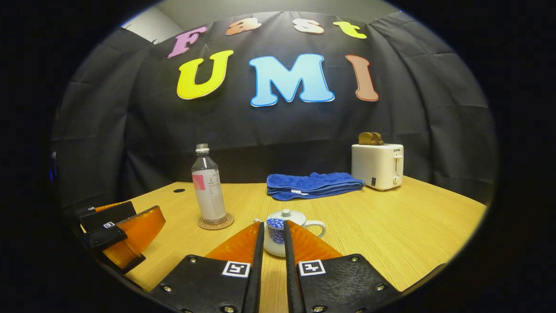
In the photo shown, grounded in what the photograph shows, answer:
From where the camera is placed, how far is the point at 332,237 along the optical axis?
0.736ft

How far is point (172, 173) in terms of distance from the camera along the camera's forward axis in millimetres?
690

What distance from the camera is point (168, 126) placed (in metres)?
0.664

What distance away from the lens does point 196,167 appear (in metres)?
0.289

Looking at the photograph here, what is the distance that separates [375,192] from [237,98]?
28.69 inches

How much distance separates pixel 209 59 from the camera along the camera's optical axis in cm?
63.7

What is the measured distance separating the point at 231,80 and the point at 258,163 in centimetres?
49.9

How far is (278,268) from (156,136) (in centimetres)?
92.9

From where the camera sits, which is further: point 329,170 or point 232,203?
point 329,170

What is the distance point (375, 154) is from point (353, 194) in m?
0.171

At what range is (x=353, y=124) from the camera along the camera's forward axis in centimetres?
65.3

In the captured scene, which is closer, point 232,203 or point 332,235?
point 332,235

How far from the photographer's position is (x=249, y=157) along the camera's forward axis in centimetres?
67.7

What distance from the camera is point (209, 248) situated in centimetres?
20.4

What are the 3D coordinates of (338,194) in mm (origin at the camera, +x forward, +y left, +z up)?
(444, -196, -139)

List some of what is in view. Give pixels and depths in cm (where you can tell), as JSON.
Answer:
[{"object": "wooden table", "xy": [392, 229]}, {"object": "bottle", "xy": [209, 191], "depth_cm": 29.3}, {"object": "white toaster", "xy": [376, 165], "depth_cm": 42.7}, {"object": "folded blue towel", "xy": [314, 184], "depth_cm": 49.4}, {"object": "teapot", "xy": [301, 222]}]

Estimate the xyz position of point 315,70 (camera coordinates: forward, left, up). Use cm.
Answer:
(63.5, -19.7, 49.5)

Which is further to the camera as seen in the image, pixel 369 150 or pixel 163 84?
pixel 163 84
